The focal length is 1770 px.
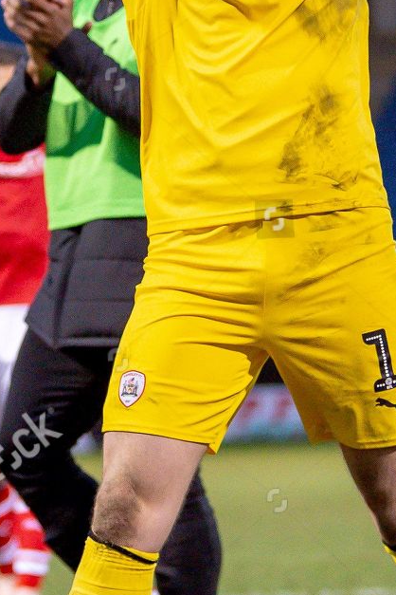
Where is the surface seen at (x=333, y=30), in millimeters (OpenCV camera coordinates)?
(274, -538, 3553)

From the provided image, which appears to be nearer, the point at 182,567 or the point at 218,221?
the point at 218,221

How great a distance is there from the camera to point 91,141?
4789 millimetres

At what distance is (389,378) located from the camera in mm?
3544

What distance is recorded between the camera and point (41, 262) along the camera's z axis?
7.63 meters

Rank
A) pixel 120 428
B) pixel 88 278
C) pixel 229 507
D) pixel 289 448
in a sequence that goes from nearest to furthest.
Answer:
pixel 120 428
pixel 88 278
pixel 229 507
pixel 289 448

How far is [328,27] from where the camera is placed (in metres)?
3.55

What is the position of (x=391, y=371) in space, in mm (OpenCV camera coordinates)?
(388, 148, 3547)

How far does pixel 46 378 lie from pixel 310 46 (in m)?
1.57

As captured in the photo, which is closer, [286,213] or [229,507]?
[286,213]

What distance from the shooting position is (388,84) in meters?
29.5

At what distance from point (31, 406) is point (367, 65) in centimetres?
154

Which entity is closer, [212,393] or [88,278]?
[212,393]

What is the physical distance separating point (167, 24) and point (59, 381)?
57.0 inches

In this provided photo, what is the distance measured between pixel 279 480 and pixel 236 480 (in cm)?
37

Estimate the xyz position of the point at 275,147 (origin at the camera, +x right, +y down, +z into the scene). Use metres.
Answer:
(0.15, -0.30, 3.49)

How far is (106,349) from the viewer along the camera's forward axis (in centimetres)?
469

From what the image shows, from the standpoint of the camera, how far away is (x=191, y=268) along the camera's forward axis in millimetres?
3511

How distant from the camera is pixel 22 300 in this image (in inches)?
304

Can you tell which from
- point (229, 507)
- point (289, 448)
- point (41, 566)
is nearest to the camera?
point (41, 566)

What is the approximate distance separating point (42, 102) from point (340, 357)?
1.44 metres

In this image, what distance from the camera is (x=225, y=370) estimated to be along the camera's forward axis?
3.50 metres

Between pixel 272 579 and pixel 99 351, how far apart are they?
13.0ft
